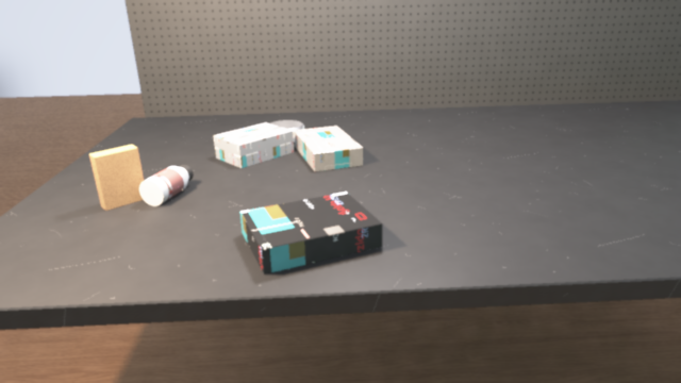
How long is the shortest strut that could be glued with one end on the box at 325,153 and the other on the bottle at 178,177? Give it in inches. 9
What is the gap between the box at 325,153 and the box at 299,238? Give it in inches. 7
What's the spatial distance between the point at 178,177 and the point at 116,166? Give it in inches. 4
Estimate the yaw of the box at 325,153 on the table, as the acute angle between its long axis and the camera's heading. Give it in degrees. 17
